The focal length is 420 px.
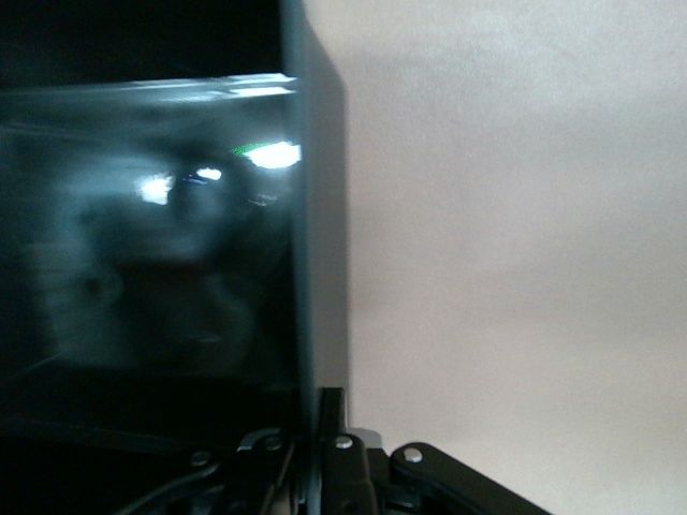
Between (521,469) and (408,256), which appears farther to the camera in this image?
(521,469)

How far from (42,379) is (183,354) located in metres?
0.085

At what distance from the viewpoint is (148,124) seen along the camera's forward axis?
0.220m

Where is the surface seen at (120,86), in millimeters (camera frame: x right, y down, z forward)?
(-117, -90, 214)

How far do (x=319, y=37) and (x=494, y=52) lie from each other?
3.81 inches

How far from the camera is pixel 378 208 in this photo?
25.3 cm

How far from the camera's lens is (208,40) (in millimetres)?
170

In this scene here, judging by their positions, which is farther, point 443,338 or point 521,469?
point 521,469

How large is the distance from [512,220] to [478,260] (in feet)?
0.103

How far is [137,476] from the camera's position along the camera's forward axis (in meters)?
0.102

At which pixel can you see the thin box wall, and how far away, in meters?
[301, 217], 0.152 meters

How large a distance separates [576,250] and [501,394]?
0.108 metres

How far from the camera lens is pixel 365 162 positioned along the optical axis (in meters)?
0.246

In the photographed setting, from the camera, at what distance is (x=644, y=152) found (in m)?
0.237

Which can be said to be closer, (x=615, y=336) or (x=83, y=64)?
(x=83, y=64)

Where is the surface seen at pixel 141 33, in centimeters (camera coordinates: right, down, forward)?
(-8.3, -9.2, 16.7)

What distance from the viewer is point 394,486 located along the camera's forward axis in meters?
0.107

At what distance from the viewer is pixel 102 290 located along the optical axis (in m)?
0.242
